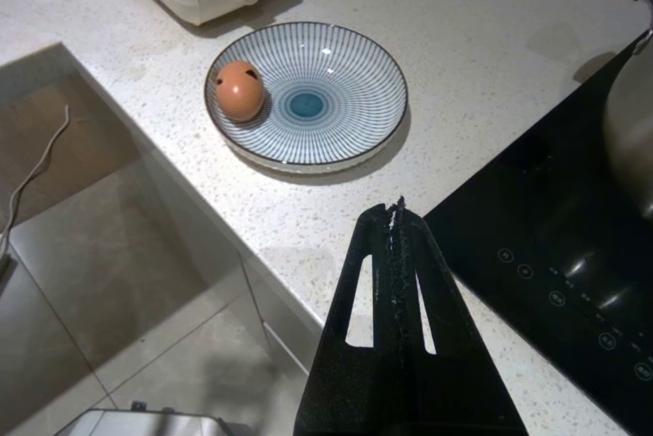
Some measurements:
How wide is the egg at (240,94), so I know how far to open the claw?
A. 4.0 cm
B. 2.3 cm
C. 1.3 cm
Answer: A
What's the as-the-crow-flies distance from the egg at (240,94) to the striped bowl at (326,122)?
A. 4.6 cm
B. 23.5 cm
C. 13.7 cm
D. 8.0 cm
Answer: D
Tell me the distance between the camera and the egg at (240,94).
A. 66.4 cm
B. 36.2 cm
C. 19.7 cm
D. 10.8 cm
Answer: B
